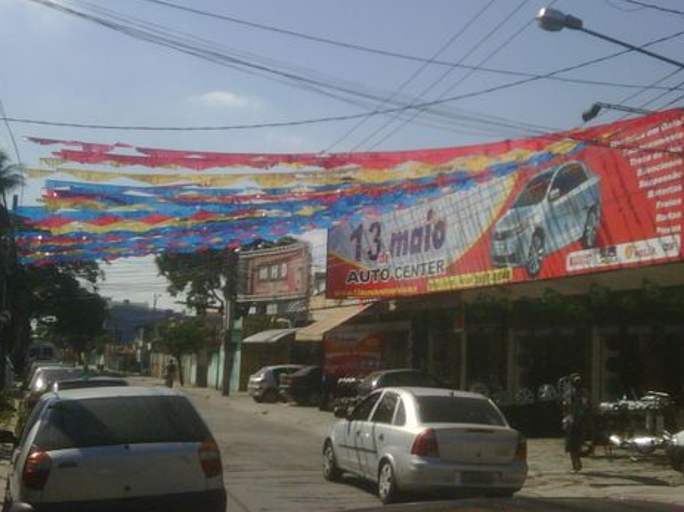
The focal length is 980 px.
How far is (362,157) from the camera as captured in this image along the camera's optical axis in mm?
18601

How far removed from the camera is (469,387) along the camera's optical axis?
28.0 meters

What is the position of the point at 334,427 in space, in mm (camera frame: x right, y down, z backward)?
(-116, 2740, -15713)

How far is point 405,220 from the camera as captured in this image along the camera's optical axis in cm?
2683

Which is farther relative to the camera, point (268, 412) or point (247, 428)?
point (268, 412)

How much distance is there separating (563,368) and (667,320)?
3933 mm

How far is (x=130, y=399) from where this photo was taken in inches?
342

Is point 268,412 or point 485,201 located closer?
point 485,201

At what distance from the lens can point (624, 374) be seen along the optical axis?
22220 mm

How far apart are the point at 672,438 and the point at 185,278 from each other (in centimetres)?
5240

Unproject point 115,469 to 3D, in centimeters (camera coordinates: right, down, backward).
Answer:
(-183, 173, -801)

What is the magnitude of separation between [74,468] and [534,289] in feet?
56.5

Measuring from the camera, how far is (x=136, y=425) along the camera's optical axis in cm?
844

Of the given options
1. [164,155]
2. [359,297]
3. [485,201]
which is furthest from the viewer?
[359,297]

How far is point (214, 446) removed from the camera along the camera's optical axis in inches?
336

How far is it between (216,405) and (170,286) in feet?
102

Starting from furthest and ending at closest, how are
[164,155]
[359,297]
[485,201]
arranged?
[359,297]
[485,201]
[164,155]

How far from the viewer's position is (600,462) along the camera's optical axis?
1851 cm

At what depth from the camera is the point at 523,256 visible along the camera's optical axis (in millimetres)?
20916

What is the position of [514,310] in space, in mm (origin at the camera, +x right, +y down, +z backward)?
(4576, 1447, -25838)

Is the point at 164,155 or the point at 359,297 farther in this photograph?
the point at 359,297

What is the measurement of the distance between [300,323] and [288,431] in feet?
66.2

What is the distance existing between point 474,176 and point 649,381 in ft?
20.1
